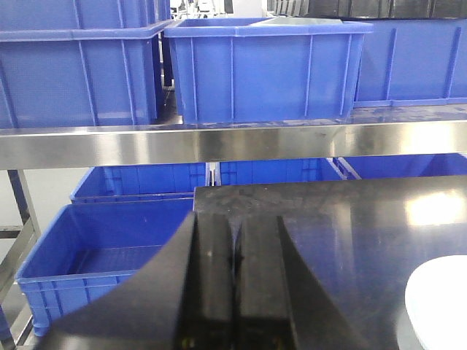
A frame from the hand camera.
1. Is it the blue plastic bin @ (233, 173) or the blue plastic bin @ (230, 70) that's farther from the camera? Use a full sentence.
Depth comparison of the blue plastic bin @ (233, 173) and the blue plastic bin @ (230, 70): the farther is the blue plastic bin @ (233, 173).
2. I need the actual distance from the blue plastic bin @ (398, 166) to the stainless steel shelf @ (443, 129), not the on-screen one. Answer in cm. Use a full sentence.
A string stretched from the blue plastic bin @ (398, 166) to the stainless steel shelf @ (443, 129) would measure 58.5 cm.
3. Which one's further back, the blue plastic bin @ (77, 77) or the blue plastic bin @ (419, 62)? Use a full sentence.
Looking at the blue plastic bin @ (77, 77) and the blue plastic bin @ (419, 62), the one further back is the blue plastic bin @ (419, 62).
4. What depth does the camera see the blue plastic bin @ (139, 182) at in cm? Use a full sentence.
Relative to the camera, the blue plastic bin @ (139, 182) sits at a depth of 153.1 cm.
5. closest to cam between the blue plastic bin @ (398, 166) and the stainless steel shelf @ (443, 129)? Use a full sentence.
The blue plastic bin @ (398, 166) and the stainless steel shelf @ (443, 129) differ in depth, and the closer of them is the stainless steel shelf.
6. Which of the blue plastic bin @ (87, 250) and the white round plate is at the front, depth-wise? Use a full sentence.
Comparing the blue plastic bin @ (87, 250) and the white round plate, the smaller distance from the camera belongs to the white round plate.
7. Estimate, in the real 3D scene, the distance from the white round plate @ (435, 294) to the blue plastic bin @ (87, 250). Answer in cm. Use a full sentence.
The 3D distance between the white round plate @ (435, 294) and the blue plastic bin @ (87, 250) comes to 109.6 cm.
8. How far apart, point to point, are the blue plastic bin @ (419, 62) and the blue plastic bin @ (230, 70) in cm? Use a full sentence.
The 3D distance between the blue plastic bin @ (419, 62) and the blue plastic bin @ (230, 70) comes to 40.7 cm.
